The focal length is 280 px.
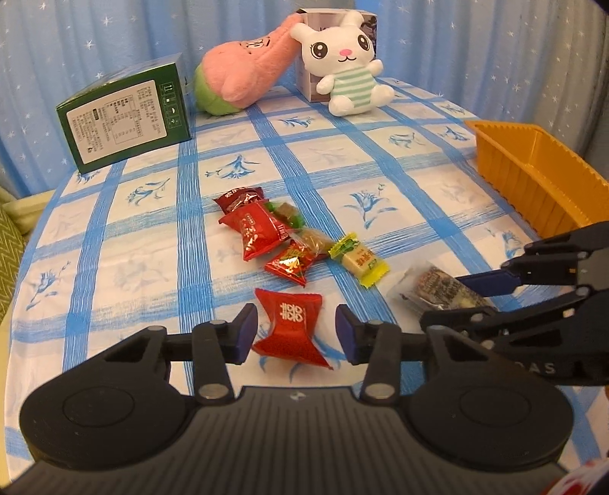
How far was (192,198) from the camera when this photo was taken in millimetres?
297

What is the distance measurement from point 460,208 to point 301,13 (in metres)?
0.43

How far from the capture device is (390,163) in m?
0.34

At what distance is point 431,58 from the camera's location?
63.0 cm

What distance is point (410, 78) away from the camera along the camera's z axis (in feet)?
2.25

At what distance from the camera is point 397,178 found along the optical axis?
315mm

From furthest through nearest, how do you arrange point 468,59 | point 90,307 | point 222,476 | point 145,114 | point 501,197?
point 468,59 > point 145,114 > point 501,197 > point 90,307 > point 222,476

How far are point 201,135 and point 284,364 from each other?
37.3cm

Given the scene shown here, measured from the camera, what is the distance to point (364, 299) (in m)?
0.21

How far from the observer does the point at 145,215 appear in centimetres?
28.1

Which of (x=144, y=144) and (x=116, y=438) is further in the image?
(x=144, y=144)

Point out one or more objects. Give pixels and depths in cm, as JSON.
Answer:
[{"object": "red candy packet", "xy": [291, 328], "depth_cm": 16.1}, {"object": "green box", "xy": [126, 118], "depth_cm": 34.2}, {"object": "yellow-wrapped sweet", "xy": [360, 261], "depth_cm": 21.8}, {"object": "pink plush", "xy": [247, 76], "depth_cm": 40.5}, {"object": "white rabbit toy", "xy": [346, 69], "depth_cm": 39.2}, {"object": "orange bin", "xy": [533, 179], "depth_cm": 21.5}]

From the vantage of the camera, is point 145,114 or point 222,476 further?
point 145,114

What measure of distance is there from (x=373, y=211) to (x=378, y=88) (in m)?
0.27

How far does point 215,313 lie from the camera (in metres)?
0.20

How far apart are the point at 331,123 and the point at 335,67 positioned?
0.315 ft

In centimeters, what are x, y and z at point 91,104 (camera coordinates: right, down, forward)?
(-30.4, -20.2, 30.4)

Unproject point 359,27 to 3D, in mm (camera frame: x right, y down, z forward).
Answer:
(109, -371, 384)
